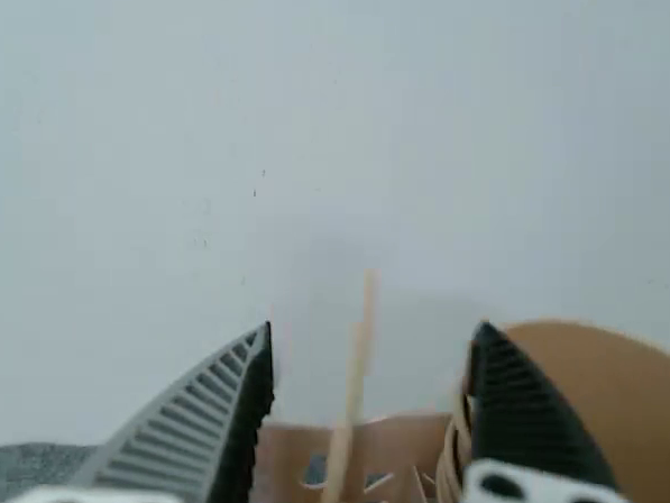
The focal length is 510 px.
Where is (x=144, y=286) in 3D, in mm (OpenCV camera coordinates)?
(-113, 21, 298)

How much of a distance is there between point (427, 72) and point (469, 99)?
0.094 feet

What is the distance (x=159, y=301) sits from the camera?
302 millimetres

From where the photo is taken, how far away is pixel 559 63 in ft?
0.948

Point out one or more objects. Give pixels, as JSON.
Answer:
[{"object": "brown cup", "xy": [607, 375]}]

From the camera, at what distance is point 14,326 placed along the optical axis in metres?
0.304

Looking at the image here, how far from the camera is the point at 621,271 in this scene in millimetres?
321

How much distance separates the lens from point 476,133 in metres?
0.294

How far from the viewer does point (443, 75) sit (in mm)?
287

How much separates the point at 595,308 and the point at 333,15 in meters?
0.244

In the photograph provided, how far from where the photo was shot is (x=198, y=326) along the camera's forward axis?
1.019 feet

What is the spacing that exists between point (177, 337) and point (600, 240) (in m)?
0.265

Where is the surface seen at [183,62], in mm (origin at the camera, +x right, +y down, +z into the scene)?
(-83, -103, 277)

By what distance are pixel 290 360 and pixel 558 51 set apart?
0.243 m

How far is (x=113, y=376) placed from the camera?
0.318m
